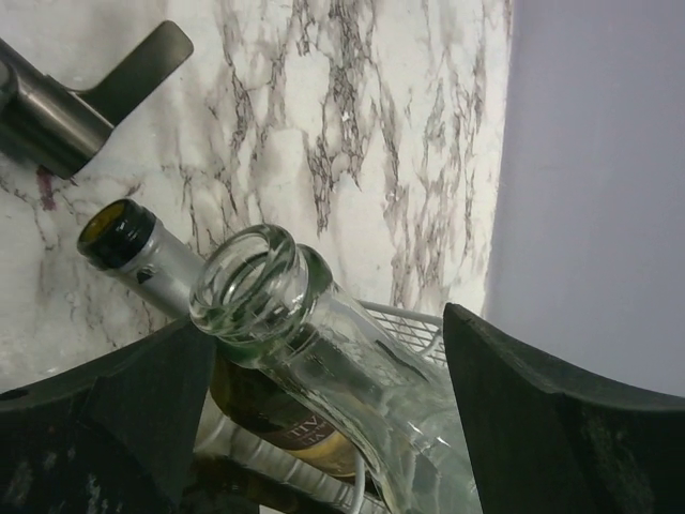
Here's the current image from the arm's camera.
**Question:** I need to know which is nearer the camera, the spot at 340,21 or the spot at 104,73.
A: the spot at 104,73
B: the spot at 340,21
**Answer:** A

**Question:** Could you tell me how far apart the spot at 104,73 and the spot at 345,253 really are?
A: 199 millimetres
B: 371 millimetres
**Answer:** A

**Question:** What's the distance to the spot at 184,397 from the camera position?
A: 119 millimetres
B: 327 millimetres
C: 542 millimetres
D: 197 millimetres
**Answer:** A

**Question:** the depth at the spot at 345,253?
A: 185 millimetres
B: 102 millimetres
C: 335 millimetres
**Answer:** C

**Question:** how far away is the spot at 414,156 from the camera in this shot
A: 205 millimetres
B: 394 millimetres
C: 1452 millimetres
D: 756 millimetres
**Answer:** B

